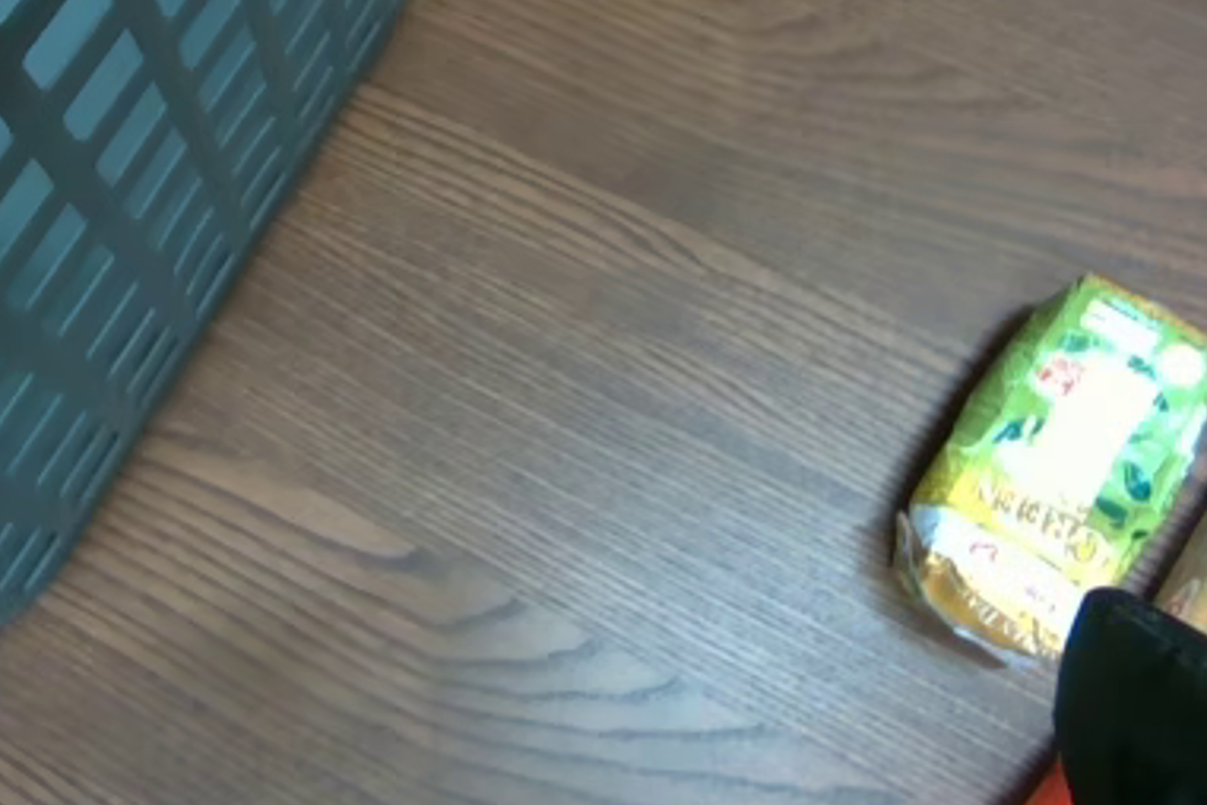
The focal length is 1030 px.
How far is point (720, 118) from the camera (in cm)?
44.0
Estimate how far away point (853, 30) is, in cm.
45.6
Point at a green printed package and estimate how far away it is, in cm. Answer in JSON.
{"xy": [1043, 502], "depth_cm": 34.7}
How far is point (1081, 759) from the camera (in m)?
0.085
